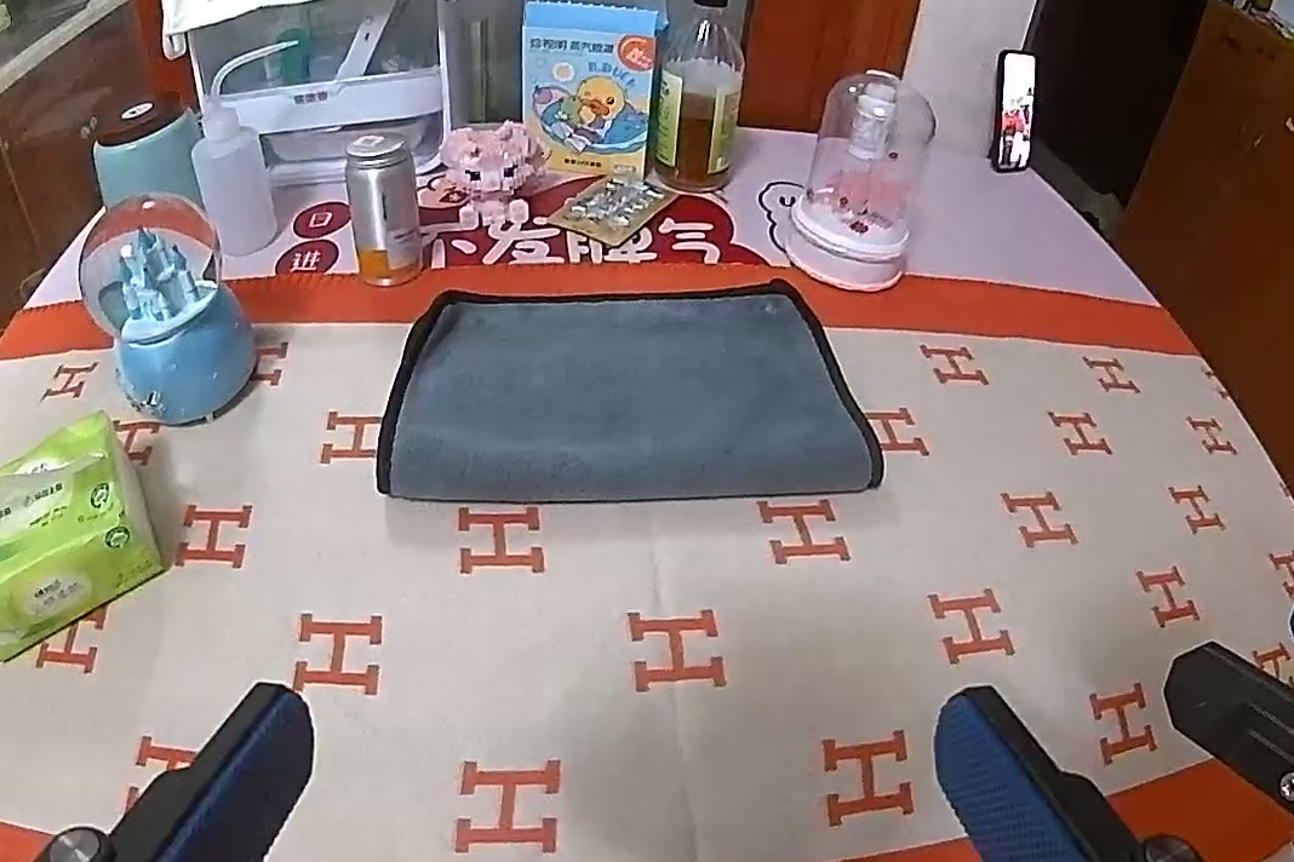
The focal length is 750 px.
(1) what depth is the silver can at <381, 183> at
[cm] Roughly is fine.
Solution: It's roughly 49 cm from the lens.
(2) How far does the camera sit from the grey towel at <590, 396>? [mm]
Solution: The camera is 463 mm from the grey towel at <590, 396>.
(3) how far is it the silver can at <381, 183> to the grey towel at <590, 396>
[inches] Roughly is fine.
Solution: Estimated: 9 in.
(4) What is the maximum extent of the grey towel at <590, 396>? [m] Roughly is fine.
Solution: 0.30 m end to end.
